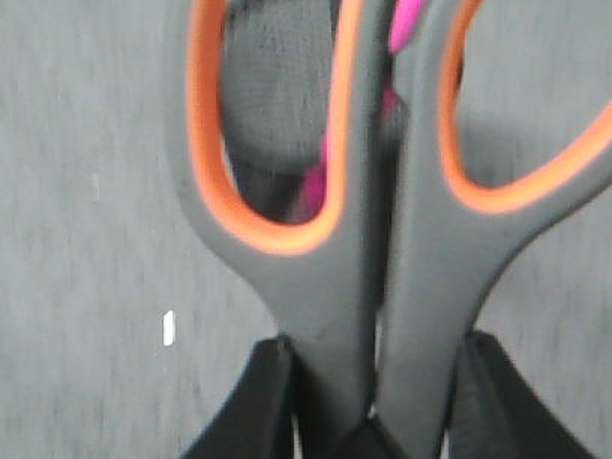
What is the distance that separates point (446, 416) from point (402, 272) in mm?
22

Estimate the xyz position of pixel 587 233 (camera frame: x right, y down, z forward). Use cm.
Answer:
(11.7, 0.2, 29.7)

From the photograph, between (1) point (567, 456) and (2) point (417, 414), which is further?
(2) point (417, 414)

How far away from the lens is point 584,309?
10.93 inches

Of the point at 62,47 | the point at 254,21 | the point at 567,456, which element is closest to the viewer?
the point at 567,456

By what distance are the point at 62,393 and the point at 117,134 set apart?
12.9 cm

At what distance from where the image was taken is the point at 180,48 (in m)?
0.112

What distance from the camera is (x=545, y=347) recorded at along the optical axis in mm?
271

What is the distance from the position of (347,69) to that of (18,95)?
12.39 inches

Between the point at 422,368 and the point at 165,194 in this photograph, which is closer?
the point at 422,368

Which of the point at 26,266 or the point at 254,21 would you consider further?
the point at 26,266

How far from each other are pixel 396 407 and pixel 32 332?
8.83 inches

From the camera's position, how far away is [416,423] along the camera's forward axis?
112 mm

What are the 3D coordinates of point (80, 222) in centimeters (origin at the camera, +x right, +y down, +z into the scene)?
(-9.7, -0.3, 33.0)

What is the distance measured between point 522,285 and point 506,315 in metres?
0.015

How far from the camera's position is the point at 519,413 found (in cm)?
8.7

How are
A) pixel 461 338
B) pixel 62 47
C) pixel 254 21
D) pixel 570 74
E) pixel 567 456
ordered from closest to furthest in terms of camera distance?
pixel 567 456, pixel 461 338, pixel 254 21, pixel 570 74, pixel 62 47

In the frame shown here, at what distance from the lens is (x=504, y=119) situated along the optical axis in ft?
1.113

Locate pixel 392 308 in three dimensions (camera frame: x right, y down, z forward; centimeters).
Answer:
(1.3, 1.2, 11.0)

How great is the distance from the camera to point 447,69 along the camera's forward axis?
10.5cm

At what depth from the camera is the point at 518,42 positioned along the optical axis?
368mm

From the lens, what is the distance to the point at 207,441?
8.7cm

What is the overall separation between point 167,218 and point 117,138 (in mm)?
57
